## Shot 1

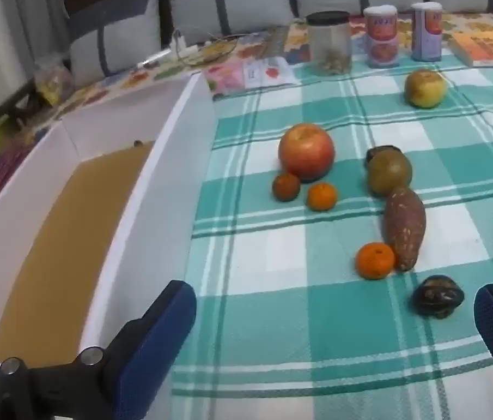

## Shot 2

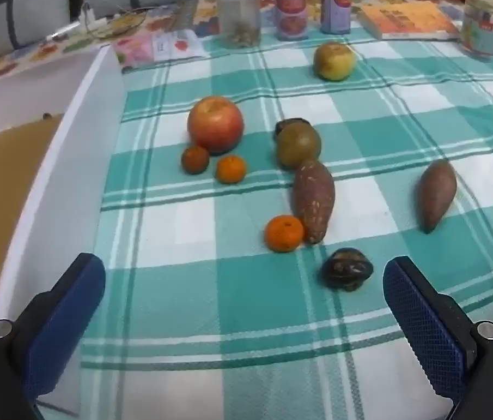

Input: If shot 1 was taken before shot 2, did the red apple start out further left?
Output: no
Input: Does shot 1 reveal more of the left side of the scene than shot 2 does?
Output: yes
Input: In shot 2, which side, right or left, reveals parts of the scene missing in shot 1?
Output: right
